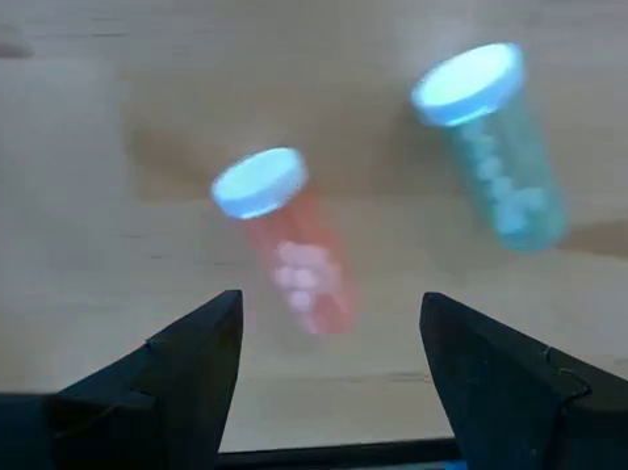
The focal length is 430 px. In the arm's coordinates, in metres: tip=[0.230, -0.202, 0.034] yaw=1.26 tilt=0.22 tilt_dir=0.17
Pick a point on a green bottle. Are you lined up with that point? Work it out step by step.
Green bottle: pixel (497, 147)
Spot straight below the gripper: (314, 215)
Gap right in the image ≈ 0.059 m
Gap up in the image ≈ 0.026 m
Image right, in the arm's axes = (cos(yaw), sin(yaw)) = (cos(1.26), sin(1.26)) = (0.306, 0.952)
Image up, in the arm's axes = (-sin(yaw), cos(yaw)) = (-0.952, 0.306)
Move = gap right · image right + gap up · image up = 0.059 · (0.306, 0.952) + 0.026 · (-0.952, 0.306) = (-0.007, 0.064) m
New position = tip + move = (0.230, -0.202) + (-0.007, 0.064) = (0.223, -0.138) m
Distance to move = √((-0.007)² + 0.064²) = 0.064 m
Lined up (within 0.02 m)? 0.064 ≥ 0.02, so no
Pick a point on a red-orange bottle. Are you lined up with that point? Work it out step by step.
Red-orange bottle: pixel (288, 254)
Spot straight below the gripper: (314, 215)
Gap right in the image ≈ -0.011 m
Gap up in the image ≈ -0.015 m
Image right, in the arm's axes = (cos(yaw), sin(yaw)) = (cos(1.26), sin(1.26)) = (0.306, 0.952)
Image up, in the arm's axes = (-sin(yaw), cos(yaw)) = (-0.952, 0.306)
Move = gap right · image right + gap up · image up = -0.011 · (0.306, 0.952) + (-0.015) · (-0.952, 0.306) = (0.011, -0.015) m
New position = tip + move = (0.230, -0.202) + (0.011, -0.015) = (0.241, -0.217) m
Distance to move = √(0.011² + (-0.015)²) = 0.019 m
Lined up (within 0.02 m)? 0.019 < 0.02, so yes
